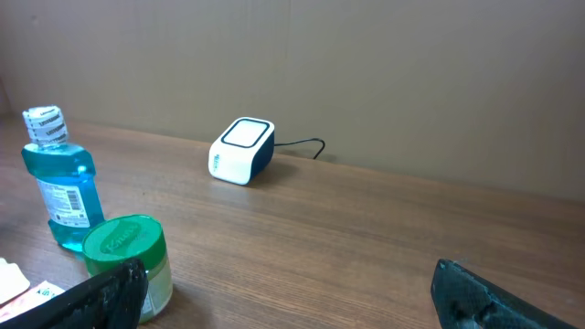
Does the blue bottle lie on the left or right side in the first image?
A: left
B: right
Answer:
A: left
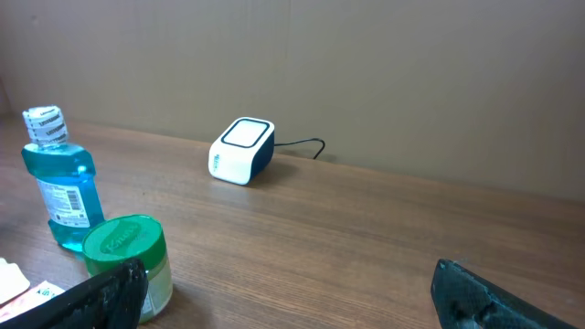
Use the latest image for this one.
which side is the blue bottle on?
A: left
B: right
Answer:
A: left
